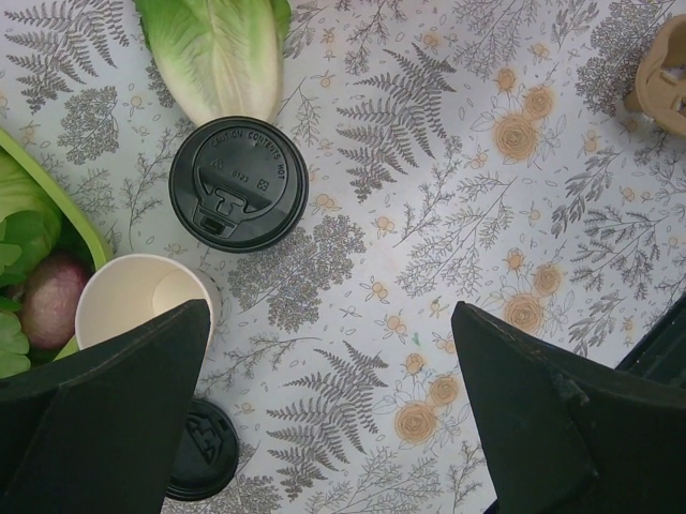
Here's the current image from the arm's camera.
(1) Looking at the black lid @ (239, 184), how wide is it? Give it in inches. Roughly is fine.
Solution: 3in.
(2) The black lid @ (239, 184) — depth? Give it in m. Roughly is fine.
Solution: 0.27m.
